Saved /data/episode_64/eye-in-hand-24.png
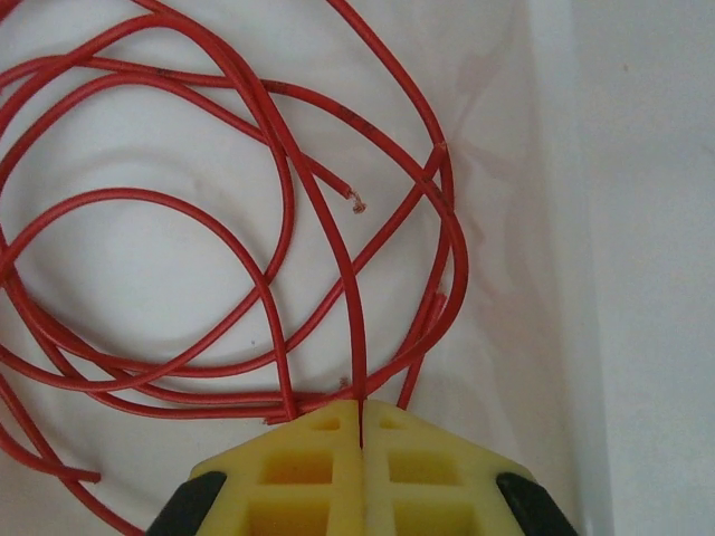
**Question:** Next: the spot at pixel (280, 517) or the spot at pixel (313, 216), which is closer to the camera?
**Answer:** The spot at pixel (280, 517)

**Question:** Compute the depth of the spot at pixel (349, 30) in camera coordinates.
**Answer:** 11.5 centimeters

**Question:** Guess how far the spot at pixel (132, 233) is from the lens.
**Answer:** 12.9 centimeters

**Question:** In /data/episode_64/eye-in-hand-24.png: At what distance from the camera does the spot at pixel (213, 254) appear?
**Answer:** 12.9 centimeters

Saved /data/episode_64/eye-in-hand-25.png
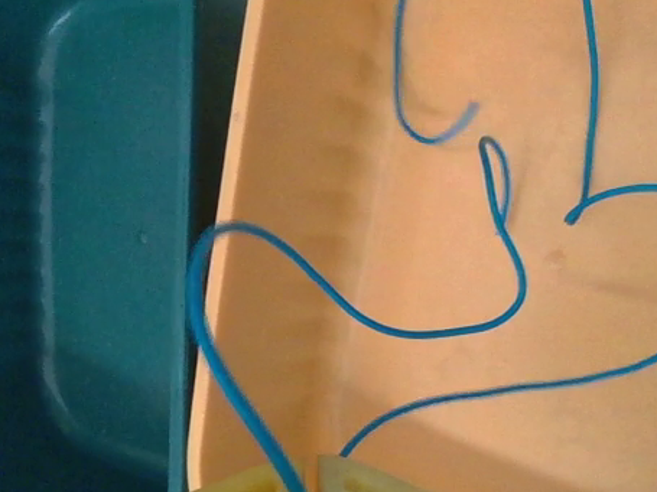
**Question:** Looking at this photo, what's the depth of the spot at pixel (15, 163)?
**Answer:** 27.1 centimeters

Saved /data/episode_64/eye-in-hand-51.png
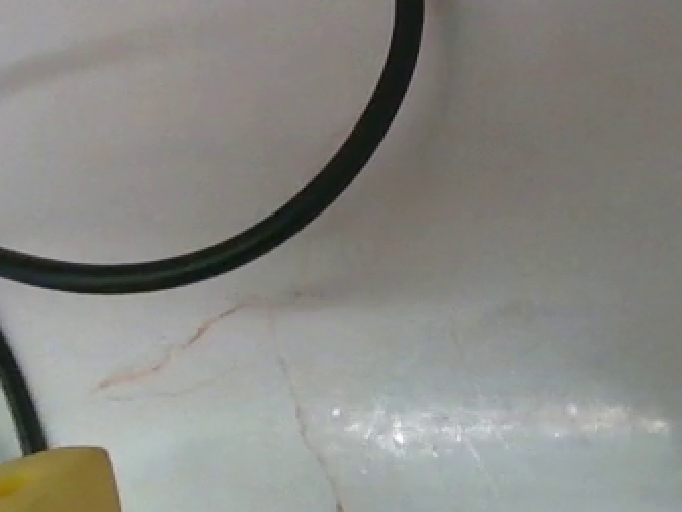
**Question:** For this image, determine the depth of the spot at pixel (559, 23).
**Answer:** 8.5 centimeters

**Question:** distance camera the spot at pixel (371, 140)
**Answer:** 9.6 centimeters

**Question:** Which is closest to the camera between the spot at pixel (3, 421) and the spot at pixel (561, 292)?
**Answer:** The spot at pixel (561, 292)

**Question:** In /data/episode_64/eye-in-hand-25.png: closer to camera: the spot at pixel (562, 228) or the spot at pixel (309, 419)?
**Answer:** The spot at pixel (562, 228)

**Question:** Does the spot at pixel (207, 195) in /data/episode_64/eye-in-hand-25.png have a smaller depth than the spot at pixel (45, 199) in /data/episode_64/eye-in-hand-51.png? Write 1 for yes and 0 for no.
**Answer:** 0

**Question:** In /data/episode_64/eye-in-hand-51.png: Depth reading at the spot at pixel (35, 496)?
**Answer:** 8.2 centimeters

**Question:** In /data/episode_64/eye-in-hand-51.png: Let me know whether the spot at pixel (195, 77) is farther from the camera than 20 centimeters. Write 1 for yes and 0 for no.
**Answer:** 0

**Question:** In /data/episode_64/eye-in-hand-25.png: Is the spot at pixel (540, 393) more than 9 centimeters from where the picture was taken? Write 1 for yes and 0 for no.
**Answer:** 1

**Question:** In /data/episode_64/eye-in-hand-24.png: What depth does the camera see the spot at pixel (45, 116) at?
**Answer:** 12.1 centimeters

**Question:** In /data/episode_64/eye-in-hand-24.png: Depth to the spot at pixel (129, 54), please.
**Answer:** 12.1 centimeters

